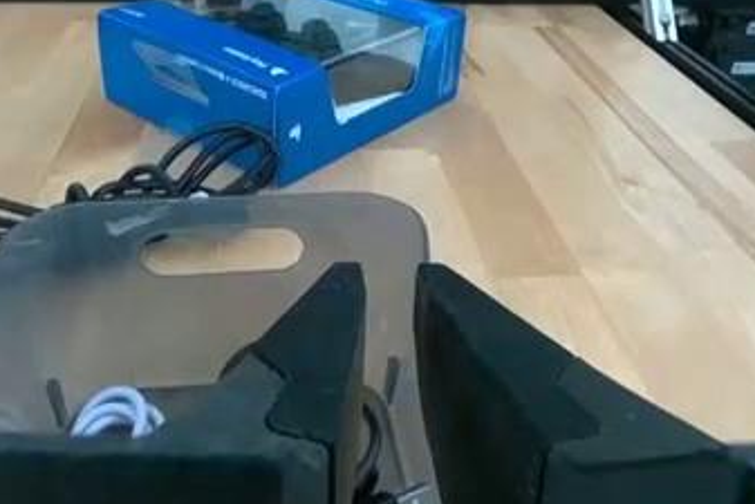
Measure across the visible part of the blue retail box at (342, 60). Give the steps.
Real size ≈ 23.1 cm
Edge pixels: (134, 111), (462, 32)
Apparent size = √((462 − 134)² + (111 − 32)²) = 337 px
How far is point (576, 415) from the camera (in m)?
0.061
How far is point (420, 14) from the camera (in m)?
0.489
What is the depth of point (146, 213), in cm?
26.1
